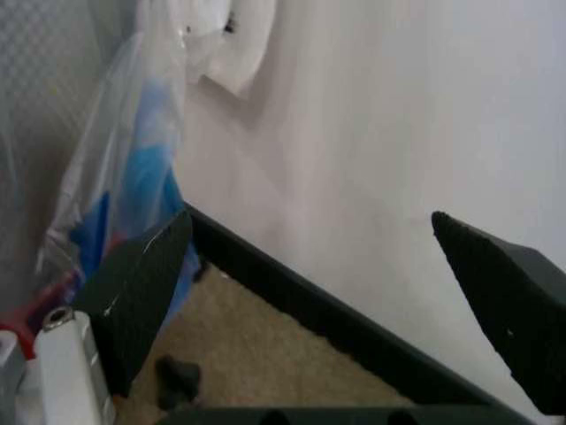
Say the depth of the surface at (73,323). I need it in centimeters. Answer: 6.7
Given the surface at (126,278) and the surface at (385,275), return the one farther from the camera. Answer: surface at (385,275)
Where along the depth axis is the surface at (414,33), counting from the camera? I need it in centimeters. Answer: 24.6
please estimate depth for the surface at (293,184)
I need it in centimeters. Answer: 33.2
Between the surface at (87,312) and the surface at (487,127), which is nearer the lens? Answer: surface at (87,312)
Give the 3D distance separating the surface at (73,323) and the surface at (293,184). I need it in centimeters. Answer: 27.6
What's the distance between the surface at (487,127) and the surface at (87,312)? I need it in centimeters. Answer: 29.1
